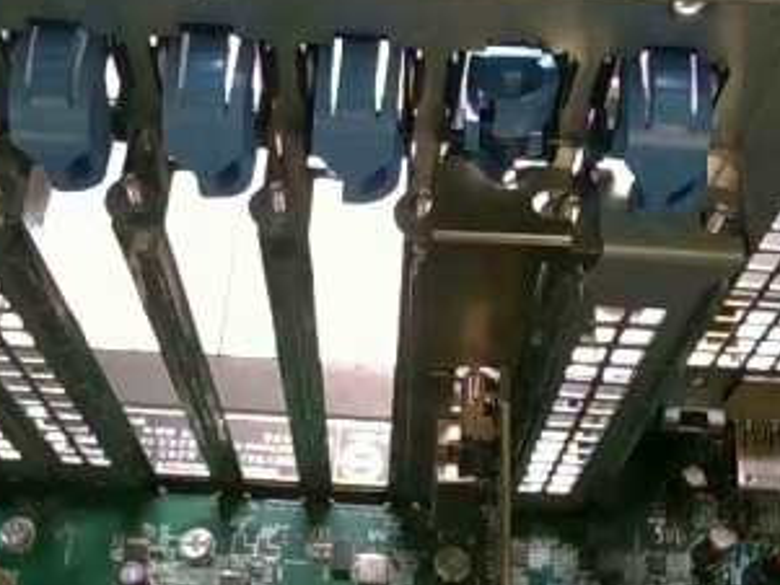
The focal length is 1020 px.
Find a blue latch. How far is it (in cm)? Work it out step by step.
Pixel: (55, 91)
Endpoints: (59, 24), (59, 187)
Apparent span = 187 − 24 = 163 px
True span ≈ 2.1 cm
Depth = focal length × true span ÷ apparent span = 1020 × 2.1 ÷ 163 = 13.1 cm
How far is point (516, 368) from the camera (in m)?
0.174
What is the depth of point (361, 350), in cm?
26.0
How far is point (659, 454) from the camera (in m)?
0.237
